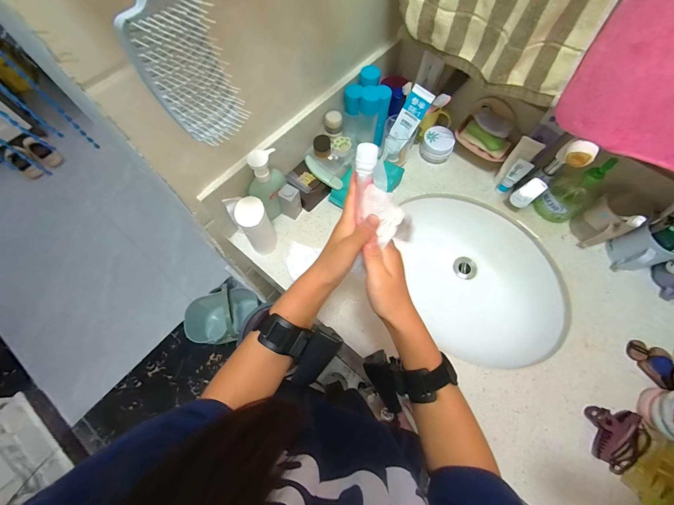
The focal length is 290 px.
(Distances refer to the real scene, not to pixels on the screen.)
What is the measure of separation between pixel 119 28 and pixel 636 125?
59.5cm

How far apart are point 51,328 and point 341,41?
5.886ft

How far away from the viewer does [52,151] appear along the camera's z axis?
174.7 centimetres

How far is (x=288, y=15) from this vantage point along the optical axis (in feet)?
1.43

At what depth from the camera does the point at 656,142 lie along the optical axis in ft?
1.32

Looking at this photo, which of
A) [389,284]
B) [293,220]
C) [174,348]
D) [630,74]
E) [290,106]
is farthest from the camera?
[174,348]

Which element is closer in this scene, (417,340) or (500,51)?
(417,340)

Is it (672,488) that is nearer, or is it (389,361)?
(389,361)

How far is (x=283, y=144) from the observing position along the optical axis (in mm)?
586

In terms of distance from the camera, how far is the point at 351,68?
2.044ft

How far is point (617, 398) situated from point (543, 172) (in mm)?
454

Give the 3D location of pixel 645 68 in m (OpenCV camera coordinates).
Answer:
(0.364, -0.217, 0.348)

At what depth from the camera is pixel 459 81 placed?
64.4 cm

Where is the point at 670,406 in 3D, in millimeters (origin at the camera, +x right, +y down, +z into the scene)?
(555, 257, 491)

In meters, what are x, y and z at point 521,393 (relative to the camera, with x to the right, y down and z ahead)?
(0.337, 0.259, 0.540)

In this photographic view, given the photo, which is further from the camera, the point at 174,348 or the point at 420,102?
the point at 174,348

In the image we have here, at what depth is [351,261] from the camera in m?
0.32

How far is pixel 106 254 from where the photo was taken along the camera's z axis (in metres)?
1.57

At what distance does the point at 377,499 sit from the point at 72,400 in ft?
5.11

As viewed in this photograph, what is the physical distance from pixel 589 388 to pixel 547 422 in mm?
104

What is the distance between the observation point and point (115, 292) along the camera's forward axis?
1.50 metres

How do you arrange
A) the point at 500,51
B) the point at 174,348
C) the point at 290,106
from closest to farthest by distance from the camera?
the point at 500,51 < the point at 290,106 < the point at 174,348

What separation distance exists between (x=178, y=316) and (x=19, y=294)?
2.763 feet
